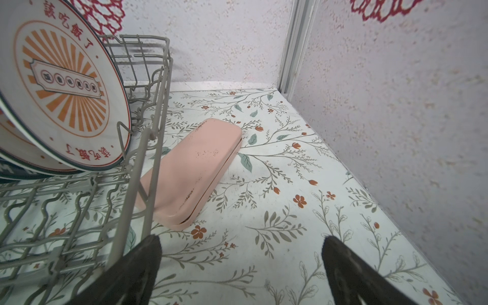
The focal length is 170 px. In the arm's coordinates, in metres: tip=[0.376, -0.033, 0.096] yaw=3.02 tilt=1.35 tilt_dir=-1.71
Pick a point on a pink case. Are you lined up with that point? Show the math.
Pink case: pixel (195, 169)
Going straight down, the gripper lands at: (235, 289)
Gap right in the picture: about -0.049 m
Gap up in the picture: about 0.099 m
Picture right, in the arm's axes = (cos(yaw), sin(yaw)) = (cos(3.02), sin(3.02)) = (-0.993, 0.121)
Picture up, in the arm's axes = (-sin(yaw), cos(yaw)) = (-0.121, -0.993)
Move = gap right * picture right + gap up * picture up = -0.049 * (-0.993, 0.121) + 0.099 * (-0.121, -0.993) = (0.037, -0.104) m
New position = tip + move = (0.376, -0.033) + (0.037, -0.104) = (0.413, -0.137) m
Length of the move = sqrt(0.037^2 + (-0.104)^2) = 0.110 m
Lined up (within 0.02 m)? 0.110 >= 0.02, so no
